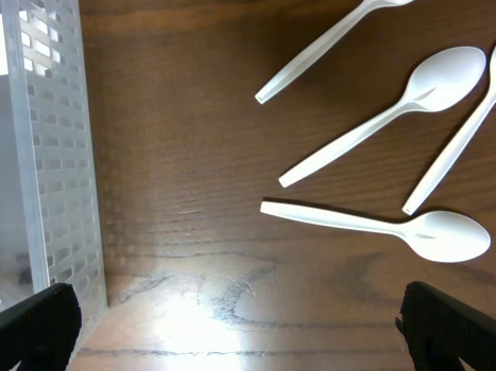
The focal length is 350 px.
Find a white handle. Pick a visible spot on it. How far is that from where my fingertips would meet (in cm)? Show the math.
Where the fingertips would meet: pixel (233, 311), depth ≈ 9.5 cm
White handle: pixel (445, 160), depth ≈ 24.4 cm
Ahead = object depth − fingertip depth = 24.4 − 9.5 = 14.9 cm
Right of the fingertips ≈ 15.1 cm
Down from the fingertips ≈ -5.2 cm
Distance = √(ahead² + right² + down²) = √(14.9² + 15.1² + (-5.2)²) = 21.8 cm
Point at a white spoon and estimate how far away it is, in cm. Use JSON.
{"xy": [447, 239], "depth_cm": 24.7}
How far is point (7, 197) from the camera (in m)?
0.27
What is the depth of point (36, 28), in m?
0.19
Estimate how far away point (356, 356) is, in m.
0.26
